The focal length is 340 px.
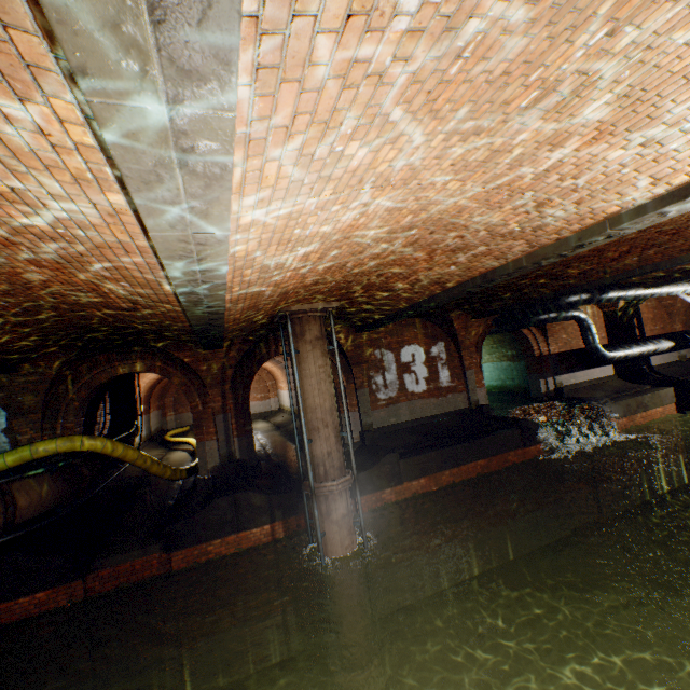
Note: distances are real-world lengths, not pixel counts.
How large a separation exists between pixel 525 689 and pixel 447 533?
3.77 metres

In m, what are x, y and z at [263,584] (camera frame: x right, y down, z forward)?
(-2.18, 6.42, 9.23)

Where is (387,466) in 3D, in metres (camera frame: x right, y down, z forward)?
(1.32, 3.76, 10.70)

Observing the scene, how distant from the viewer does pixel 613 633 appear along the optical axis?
949 cm

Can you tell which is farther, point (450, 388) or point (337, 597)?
point (450, 388)

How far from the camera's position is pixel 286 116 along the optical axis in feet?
6.12

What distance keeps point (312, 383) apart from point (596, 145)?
21.9 feet

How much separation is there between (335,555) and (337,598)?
0.97m

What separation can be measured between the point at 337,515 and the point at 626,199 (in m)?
7.81

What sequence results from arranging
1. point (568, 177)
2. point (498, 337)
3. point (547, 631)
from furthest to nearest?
1. point (498, 337)
2. point (547, 631)
3. point (568, 177)

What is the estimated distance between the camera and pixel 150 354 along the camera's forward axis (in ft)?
35.6

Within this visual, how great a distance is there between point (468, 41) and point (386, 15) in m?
0.59

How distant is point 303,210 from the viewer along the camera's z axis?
3.15m

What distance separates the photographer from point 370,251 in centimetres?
514

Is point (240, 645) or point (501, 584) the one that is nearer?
point (240, 645)

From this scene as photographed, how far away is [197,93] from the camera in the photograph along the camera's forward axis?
1.38 meters

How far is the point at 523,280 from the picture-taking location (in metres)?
9.48

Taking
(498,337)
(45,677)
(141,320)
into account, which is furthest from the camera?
(498,337)

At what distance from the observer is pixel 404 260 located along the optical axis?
5.77 meters

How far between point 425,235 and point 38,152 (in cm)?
404

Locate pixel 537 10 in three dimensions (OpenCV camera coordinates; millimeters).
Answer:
(966, -1681, 1732)

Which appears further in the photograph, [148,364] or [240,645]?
[148,364]

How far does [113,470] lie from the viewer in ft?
49.0
